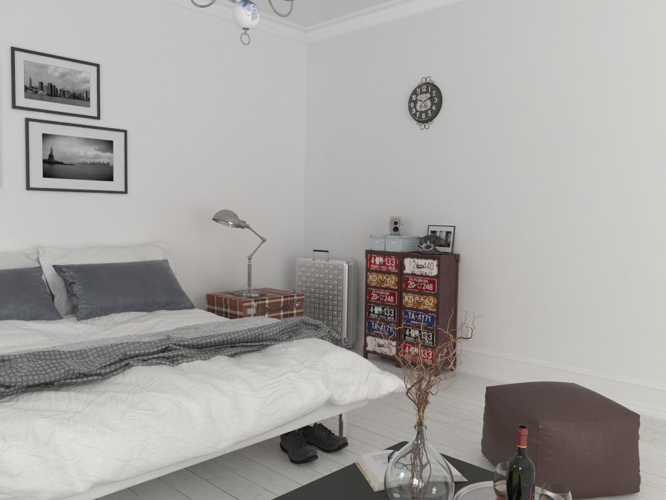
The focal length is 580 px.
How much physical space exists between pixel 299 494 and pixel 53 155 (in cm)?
319

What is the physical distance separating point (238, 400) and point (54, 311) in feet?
5.35

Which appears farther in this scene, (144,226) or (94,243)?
(144,226)

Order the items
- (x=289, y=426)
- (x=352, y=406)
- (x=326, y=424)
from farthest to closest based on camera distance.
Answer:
1. (x=326, y=424)
2. (x=352, y=406)
3. (x=289, y=426)

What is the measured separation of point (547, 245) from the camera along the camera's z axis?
4067mm

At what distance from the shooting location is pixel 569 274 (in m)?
3.97

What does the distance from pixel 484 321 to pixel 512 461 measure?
2.81m

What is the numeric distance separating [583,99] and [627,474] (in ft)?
7.97

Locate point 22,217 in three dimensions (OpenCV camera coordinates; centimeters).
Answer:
(-212, -22, 393)

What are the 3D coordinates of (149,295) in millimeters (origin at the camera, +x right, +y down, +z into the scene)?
(-1237, 304, 3882)

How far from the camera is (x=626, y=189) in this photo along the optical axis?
3.70 m

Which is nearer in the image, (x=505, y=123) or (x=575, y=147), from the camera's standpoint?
(x=575, y=147)

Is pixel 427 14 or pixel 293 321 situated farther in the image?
pixel 427 14

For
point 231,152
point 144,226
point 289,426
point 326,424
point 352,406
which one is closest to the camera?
point 289,426

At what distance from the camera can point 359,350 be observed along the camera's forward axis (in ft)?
17.2

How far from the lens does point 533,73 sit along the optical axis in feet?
13.4

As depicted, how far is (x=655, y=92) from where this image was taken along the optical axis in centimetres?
356

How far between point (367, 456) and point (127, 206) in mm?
3105

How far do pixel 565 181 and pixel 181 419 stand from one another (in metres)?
3.00

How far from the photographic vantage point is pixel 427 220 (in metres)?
4.77

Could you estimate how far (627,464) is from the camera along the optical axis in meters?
2.51

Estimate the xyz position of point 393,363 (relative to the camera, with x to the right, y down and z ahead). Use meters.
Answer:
(0.51, 0.94, 4.79)

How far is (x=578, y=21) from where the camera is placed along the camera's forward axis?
3.87 metres
